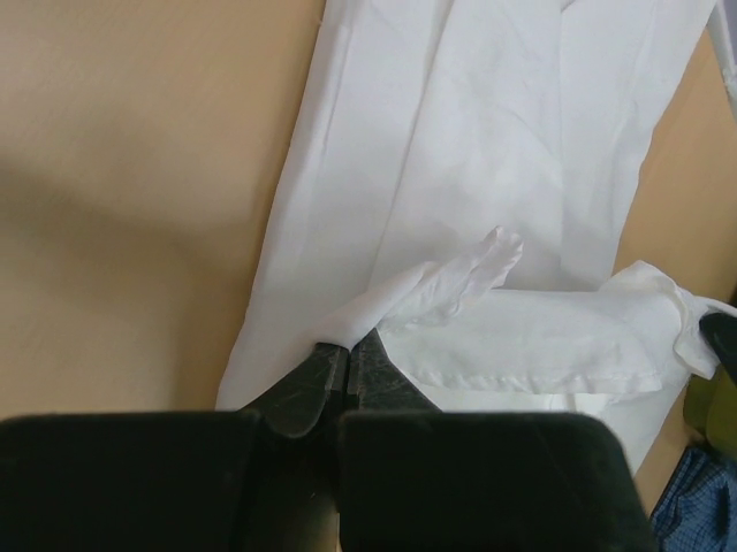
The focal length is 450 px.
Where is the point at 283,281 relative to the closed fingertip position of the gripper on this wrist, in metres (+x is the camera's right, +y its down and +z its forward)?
(-0.031, -0.017, 0.040)

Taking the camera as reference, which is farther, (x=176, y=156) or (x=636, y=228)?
(x=636, y=228)

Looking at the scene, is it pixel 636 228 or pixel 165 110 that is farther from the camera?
pixel 636 228

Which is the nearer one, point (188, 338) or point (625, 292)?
point (188, 338)

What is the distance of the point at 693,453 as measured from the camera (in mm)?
520

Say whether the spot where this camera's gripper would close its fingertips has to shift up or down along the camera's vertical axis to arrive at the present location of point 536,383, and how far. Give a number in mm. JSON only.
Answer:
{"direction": "down", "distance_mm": 26}

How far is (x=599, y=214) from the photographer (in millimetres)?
301

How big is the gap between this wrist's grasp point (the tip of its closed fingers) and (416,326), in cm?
3.7

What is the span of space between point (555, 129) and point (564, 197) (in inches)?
1.70

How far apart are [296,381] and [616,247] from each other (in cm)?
30.5

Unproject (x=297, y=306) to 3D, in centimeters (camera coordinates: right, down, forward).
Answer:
(-3.2, 1.0, 19.3)

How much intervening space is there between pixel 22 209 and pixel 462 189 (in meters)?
0.178

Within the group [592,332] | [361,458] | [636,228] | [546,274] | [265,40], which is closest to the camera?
[361,458]

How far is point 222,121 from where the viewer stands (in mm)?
169

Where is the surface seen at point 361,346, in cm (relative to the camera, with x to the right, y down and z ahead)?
(-0.3, 1.7, 11.8)

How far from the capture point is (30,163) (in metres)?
0.140

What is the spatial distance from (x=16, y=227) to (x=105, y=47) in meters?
0.064

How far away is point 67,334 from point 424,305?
12.7cm

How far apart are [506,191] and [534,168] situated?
1.00 inches

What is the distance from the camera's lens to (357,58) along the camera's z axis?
0.184 metres

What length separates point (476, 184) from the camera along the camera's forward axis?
228mm

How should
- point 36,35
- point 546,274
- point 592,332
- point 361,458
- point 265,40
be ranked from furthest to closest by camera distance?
1. point 546,274
2. point 592,332
3. point 265,40
4. point 36,35
5. point 361,458

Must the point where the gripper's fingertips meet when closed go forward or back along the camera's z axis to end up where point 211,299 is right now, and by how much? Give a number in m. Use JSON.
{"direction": "forward", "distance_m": 0.032}

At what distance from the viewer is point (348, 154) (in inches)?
7.62

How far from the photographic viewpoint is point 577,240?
0.295 meters

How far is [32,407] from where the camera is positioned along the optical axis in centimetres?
15.5

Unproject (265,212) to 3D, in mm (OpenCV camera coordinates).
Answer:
(-44, -29, 186)
